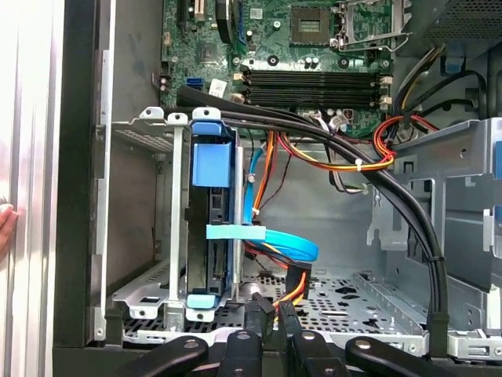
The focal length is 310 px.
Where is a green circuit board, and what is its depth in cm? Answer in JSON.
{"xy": [196, 53], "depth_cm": 33.5}
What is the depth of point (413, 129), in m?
0.328
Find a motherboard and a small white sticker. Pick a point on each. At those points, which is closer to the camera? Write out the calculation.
Motherboard: at (262, 53), depth ≈ 33.2 cm
Small white sticker: at (218, 86), depth ≈ 26.4 cm
Compare the depths: 26.4 < 33.2
Answer: small white sticker
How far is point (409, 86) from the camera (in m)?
0.315
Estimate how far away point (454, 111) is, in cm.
33.5
